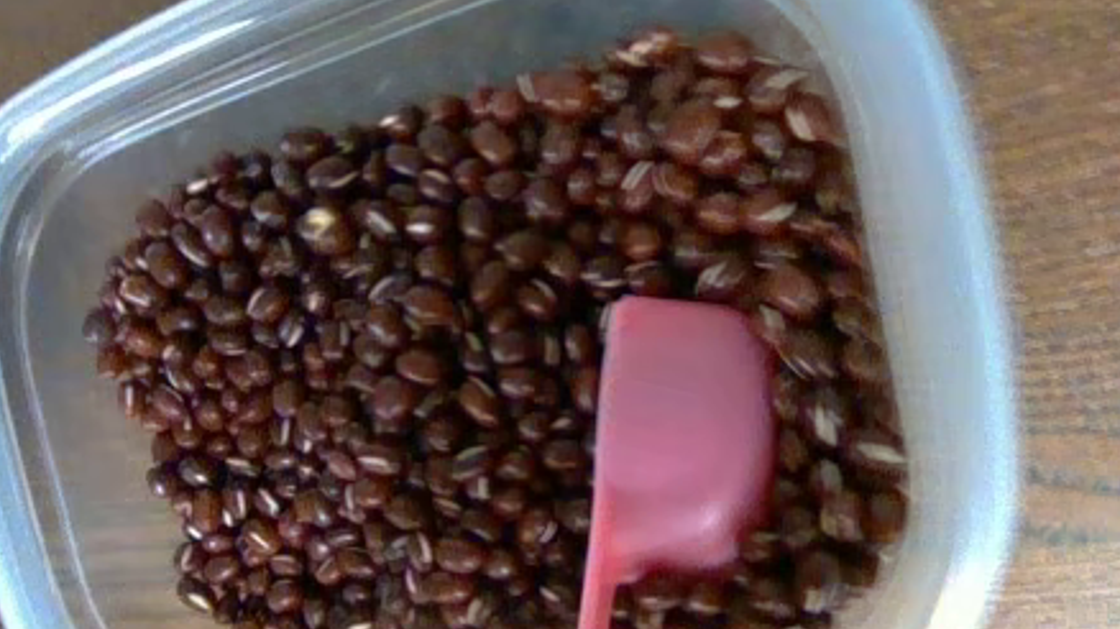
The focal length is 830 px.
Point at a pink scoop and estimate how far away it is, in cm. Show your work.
Location: (681, 433)
Opposite edges: (594, 494), (757, 510)
Span in the image = sqrt((757 - 594)**2 + (510 - 494)**2) = 164 px
Physical span ~ 2.3 cm
Distance from the camera = focal length * physical span / span in the image = 830 * 2.3 / 164 = 11.6 cm
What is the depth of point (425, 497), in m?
0.14
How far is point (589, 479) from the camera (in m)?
0.13
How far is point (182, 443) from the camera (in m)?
0.16
